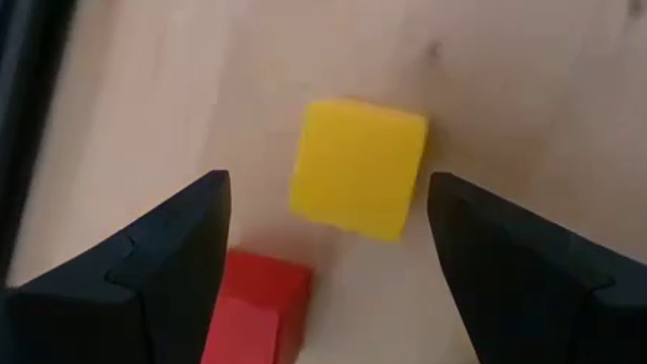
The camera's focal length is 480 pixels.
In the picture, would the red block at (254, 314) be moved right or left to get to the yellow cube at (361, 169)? right
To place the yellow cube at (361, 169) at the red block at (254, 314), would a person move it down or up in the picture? down
